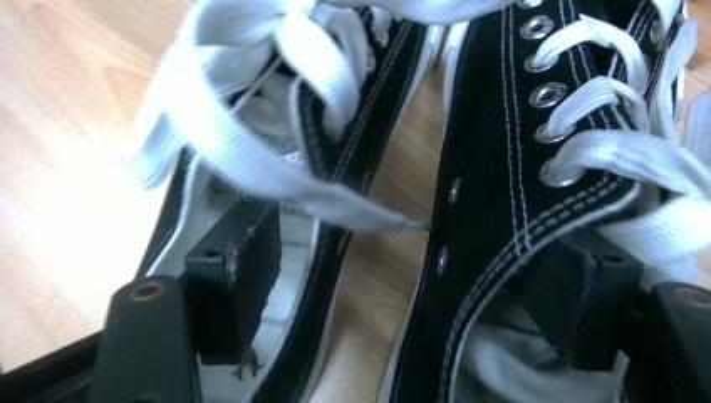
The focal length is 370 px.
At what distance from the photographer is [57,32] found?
0.188 meters

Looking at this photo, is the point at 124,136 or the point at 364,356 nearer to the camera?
the point at 364,356

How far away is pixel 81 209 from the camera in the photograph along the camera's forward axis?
167 mm

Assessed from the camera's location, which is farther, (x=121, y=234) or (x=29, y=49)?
(x=29, y=49)

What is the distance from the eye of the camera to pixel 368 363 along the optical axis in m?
0.149

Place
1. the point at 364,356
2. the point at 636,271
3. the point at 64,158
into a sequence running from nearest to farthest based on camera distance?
the point at 636,271 → the point at 364,356 → the point at 64,158

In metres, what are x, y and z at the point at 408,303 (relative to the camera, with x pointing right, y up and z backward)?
(0.023, -0.043, -0.154)

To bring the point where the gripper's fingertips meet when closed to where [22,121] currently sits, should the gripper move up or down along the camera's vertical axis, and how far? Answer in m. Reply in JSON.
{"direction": "up", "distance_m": 0.048}

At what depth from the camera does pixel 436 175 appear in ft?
0.541

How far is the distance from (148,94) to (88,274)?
0.089 metres

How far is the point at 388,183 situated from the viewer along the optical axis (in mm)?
165

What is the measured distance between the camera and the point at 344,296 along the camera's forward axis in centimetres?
15.5

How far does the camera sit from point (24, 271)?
0.529 feet

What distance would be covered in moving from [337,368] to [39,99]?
194mm

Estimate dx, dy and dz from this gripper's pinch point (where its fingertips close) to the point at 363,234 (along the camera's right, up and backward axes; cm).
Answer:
(-0.5, -0.6, -4.7)

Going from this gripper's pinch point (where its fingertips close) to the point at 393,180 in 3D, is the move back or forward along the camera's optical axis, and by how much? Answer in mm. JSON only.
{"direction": "forward", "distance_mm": 53}

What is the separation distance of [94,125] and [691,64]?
28.5cm

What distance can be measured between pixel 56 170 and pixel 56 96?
0.039 meters

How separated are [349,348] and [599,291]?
0.106 m

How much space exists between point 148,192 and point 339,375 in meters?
0.118

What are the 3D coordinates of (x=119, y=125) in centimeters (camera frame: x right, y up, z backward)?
(-11.4, 3.7, -17.5)

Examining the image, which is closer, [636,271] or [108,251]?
[636,271]

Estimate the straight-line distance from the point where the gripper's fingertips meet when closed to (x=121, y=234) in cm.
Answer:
12.5

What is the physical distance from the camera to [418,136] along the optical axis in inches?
6.65

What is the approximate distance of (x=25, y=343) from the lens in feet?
0.507

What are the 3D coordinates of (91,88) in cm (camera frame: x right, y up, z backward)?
(-13.1, 5.7, -18.0)

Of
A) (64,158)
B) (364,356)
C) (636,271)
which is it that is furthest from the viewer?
(64,158)
